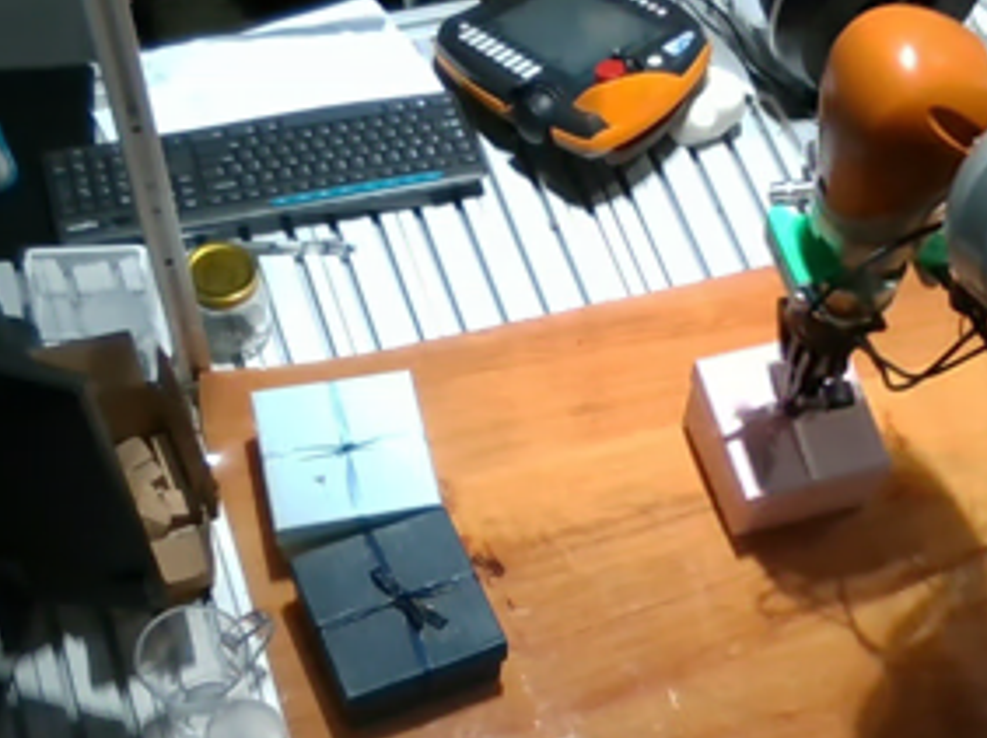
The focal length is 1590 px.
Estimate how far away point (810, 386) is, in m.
1.43
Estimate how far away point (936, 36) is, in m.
1.10
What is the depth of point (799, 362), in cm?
144.4
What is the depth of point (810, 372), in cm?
141.2
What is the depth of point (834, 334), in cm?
134.4
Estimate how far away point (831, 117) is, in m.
1.16
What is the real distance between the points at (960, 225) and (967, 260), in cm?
2.3
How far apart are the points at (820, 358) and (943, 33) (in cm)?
34.6
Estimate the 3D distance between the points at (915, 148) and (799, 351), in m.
0.33
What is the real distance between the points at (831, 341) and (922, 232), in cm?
15.5
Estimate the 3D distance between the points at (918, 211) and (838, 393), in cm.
23.2
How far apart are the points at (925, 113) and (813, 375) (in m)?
0.35
